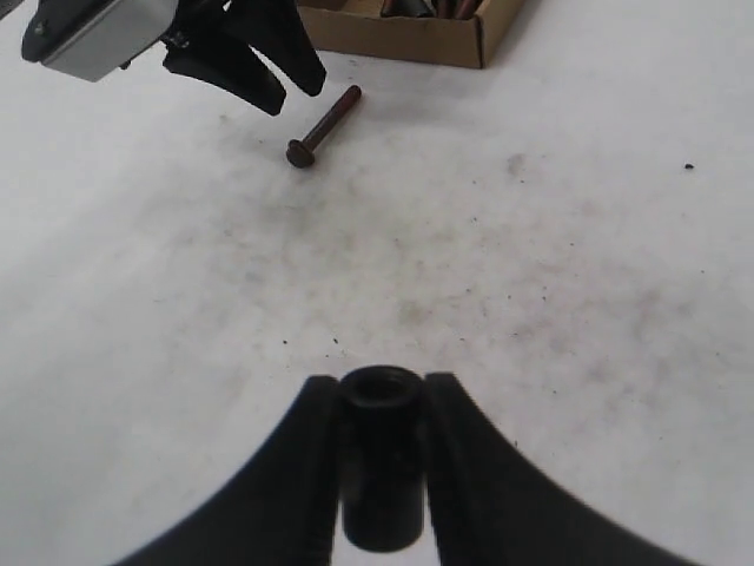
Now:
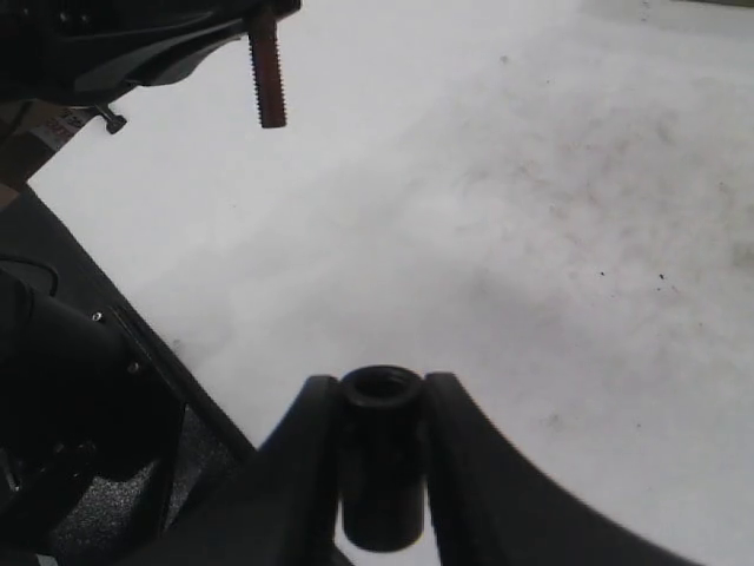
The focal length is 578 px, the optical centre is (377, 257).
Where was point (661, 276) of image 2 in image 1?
[335, 341]
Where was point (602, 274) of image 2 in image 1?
[285, 342]
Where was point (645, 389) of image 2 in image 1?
hidden
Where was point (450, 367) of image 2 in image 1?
[125, 466]
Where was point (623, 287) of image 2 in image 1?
[302, 355]
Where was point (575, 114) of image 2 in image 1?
[281, 173]
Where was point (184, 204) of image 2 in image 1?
out of view
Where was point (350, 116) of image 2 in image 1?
[70, 182]
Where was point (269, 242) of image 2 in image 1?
out of view
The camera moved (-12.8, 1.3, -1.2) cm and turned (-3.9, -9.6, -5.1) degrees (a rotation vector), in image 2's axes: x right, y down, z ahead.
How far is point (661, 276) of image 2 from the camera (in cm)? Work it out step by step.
Same point in image 1: (335, 341)
Lens distortion: small
Corrected for the turn = (335, 341) rotated by (3.9, 9.6, 5.1) degrees = (426, 301)
Parallax in x = 426 − 661 = -235 px
Pixels from centre = 426 − 377 = 49 px
Depth = (focal length × move right − pixels from centre × move ahead) / parallax = (578 × (-12.8) − 49 × (-1.2)) / (-235) = (-7398.4 − (-58.8)) / (-235) = -7339.6 / (-235) = 31.2 cm
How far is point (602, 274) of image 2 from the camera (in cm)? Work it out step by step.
Same point in image 1: (285, 342)
Lens distortion: small
Corrected for the turn = (285, 342) rotated by (3.9, 9.6, 5.1) degrees = (378, 297)
Parallax in x = 378 − 602 = -224 px
Pixels from centre = 378 − 377 = 1 px
Depth = (focal length × move right − pixels from centre × move ahead) / parallax = (578 × (-12.8) − 1 × (-1.2)) / (-224) = (-7398.4 − (-1.2)) / (-224) = -7397.2 / (-224) = 33.0 cm
